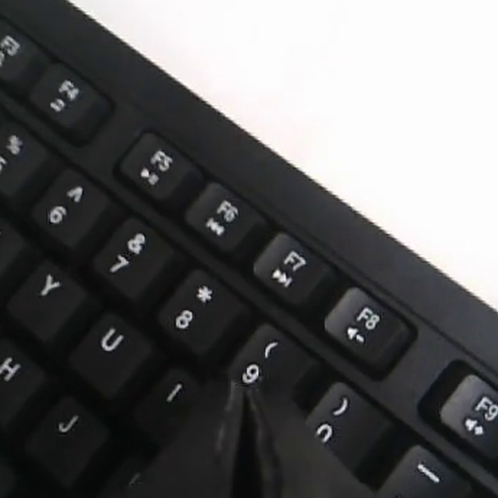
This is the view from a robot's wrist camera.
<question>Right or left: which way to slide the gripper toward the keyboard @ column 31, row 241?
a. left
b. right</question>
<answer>a.</answer>
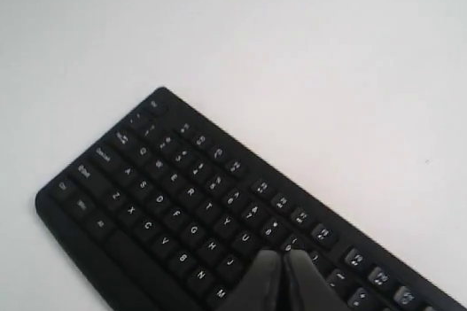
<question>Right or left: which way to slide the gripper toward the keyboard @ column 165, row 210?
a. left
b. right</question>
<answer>a.</answer>
